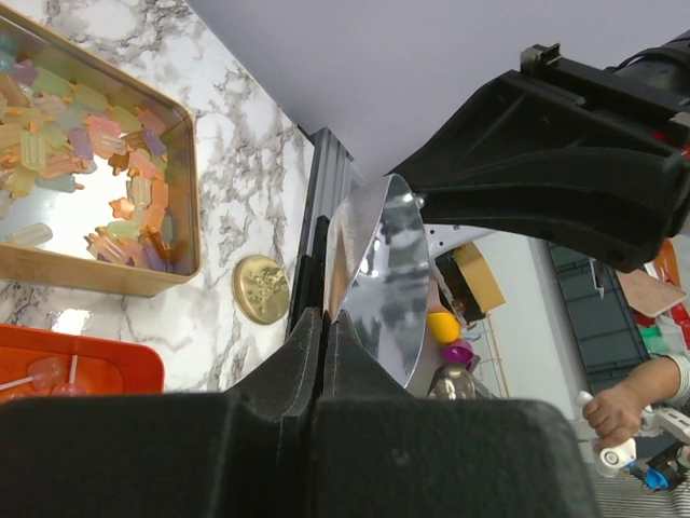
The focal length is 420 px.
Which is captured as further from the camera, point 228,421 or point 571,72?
point 571,72

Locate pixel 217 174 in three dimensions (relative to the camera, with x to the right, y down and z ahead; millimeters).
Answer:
(-157, -108, 506)

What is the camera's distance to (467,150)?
208 millimetres

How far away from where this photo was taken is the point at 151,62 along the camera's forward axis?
472 mm

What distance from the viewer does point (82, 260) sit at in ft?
0.93

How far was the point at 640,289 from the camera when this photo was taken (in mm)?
2056

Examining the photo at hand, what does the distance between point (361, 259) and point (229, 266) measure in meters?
0.35

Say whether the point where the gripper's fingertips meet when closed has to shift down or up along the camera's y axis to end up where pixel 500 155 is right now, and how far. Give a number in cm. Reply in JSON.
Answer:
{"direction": "up", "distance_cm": 7.0}

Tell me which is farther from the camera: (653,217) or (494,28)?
(494,28)

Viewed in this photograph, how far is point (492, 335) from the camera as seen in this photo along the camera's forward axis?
2289 millimetres

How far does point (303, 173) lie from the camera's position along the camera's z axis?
26.68 inches

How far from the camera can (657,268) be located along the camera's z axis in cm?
232.7

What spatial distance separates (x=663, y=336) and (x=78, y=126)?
2341 mm

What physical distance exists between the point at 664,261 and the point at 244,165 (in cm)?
263.6

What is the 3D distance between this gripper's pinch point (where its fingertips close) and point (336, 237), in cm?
3.1

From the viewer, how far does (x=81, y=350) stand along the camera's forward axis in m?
0.29

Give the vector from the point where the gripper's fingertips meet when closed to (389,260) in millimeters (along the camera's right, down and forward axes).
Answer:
(23, -20, 25)

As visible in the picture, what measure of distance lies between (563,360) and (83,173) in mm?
2239

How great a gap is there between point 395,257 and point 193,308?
11.79 inches

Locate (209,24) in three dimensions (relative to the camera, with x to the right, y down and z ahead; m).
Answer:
(-0.205, -0.355, 0.620)

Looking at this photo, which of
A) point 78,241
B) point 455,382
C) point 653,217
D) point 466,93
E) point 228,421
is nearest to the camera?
point 228,421

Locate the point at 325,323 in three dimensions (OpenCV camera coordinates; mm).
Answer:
(-7, 18, 126)

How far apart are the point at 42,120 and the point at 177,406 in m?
0.39

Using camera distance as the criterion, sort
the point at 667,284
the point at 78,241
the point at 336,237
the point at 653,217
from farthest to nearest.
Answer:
the point at 667,284 > the point at 78,241 > the point at 653,217 > the point at 336,237

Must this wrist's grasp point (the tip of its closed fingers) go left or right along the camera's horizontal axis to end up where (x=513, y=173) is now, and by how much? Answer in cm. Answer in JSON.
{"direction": "right", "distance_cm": 8.1}

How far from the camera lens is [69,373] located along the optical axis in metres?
0.30
